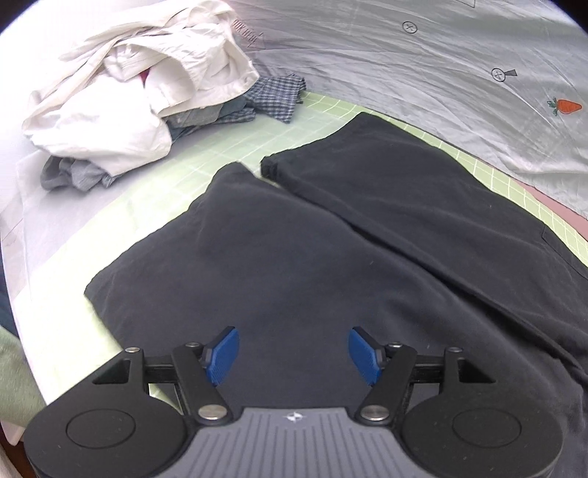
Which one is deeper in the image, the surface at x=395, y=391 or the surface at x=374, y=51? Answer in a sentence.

That would be the surface at x=374, y=51.

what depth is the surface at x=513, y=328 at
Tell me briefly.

Somewhere near 190 millimeters.

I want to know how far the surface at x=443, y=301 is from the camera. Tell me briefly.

193 millimeters.

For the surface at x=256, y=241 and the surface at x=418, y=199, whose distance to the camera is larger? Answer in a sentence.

I think the surface at x=418, y=199.

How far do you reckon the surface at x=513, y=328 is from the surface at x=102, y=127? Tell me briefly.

About 556 millimeters apart.

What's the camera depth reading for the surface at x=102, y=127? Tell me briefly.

Estimated at 284 millimeters.

